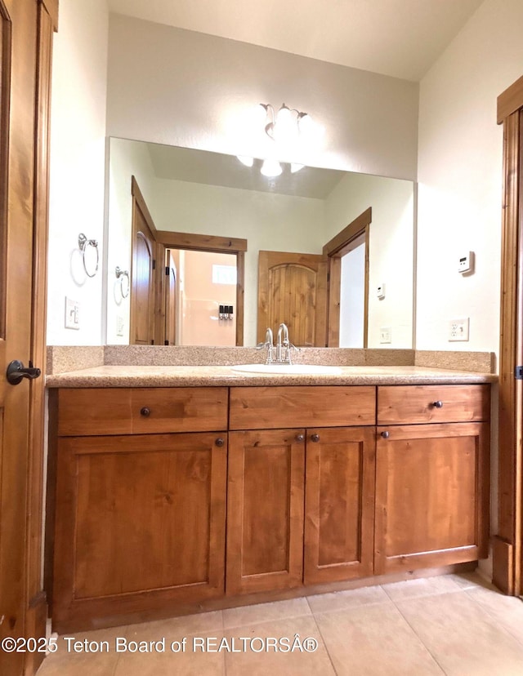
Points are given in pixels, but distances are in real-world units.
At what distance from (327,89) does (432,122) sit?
0.63 metres

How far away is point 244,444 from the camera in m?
1.11

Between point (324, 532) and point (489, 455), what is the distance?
2.61ft

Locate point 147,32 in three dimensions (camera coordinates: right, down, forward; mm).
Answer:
(-553, -1485, 1520)

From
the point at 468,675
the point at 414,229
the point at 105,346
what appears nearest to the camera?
the point at 468,675

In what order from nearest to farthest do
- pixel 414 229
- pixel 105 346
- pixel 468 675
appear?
pixel 468 675 → pixel 105 346 → pixel 414 229

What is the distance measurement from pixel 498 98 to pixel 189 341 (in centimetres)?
177

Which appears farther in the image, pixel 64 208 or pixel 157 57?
pixel 157 57

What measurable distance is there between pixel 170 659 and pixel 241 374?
3.01 ft

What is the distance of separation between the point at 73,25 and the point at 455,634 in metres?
2.57

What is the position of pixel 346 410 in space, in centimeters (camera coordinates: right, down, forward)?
(32, 27, 119)

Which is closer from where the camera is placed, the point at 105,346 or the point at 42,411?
the point at 42,411

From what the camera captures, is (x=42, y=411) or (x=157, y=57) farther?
(x=157, y=57)

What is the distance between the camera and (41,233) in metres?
0.94

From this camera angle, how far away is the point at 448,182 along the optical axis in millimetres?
1653

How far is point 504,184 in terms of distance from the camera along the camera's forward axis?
1.32 metres

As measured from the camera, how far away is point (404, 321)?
1.86 m

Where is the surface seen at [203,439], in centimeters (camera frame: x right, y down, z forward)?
(-20, 35, 108)

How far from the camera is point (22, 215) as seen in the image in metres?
0.87

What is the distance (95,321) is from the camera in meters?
1.41

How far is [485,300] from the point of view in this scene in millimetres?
1418

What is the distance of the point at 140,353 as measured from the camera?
1525 millimetres

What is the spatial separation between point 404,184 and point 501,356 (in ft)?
3.77
